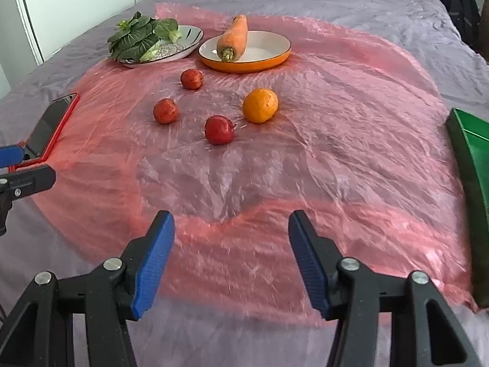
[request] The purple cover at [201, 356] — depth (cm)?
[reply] The camera is 13.1 centimetres from the purple cover at [201, 356].
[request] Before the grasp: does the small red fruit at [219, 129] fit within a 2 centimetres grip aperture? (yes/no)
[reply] no
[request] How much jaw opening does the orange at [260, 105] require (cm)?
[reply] That'd be about 4.6 centimetres.
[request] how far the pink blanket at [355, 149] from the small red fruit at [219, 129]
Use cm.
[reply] About 15.1 centimetres, straight-line.
